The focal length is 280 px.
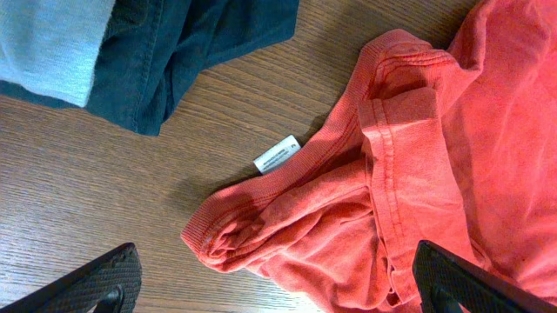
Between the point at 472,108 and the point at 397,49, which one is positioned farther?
the point at 472,108

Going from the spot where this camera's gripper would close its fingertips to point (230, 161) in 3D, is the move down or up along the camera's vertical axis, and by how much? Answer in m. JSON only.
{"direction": "up", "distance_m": 0.031}

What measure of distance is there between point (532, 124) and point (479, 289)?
232mm

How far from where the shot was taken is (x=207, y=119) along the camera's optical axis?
0.184 meters

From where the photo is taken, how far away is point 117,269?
0.270 ft

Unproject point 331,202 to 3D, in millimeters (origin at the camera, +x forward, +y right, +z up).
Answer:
(198, 36, -31)

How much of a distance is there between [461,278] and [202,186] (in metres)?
0.160

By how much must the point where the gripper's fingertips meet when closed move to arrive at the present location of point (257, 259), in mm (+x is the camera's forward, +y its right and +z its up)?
(106, -15, -39)

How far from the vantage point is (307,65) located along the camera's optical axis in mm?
187

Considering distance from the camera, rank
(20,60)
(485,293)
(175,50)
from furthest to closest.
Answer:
(175,50)
(20,60)
(485,293)

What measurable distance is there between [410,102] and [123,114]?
0.153 m

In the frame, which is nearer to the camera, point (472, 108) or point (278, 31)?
point (278, 31)

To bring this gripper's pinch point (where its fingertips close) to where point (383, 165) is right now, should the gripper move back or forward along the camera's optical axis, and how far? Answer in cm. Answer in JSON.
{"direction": "forward", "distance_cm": 8.0}

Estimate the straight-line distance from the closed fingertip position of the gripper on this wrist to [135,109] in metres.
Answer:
0.106

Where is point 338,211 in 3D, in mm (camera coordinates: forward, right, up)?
(203, 42, -39)

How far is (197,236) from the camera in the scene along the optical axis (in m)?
0.190

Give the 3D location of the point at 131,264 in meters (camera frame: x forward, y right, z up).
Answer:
(0.090, -0.048, -0.035)

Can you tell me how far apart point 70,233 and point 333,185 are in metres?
0.179

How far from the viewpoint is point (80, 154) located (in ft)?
0.572

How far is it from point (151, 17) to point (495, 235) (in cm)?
31.1

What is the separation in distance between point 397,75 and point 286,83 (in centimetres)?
6.8

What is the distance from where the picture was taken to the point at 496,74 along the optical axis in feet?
0.680

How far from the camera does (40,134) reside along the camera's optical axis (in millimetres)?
167

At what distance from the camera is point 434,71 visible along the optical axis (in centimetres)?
16.1

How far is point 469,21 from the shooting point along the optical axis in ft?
0.627

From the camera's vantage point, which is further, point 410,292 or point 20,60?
point 410,292

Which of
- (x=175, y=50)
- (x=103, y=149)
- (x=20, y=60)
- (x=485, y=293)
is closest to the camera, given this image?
(x=485, y=293)
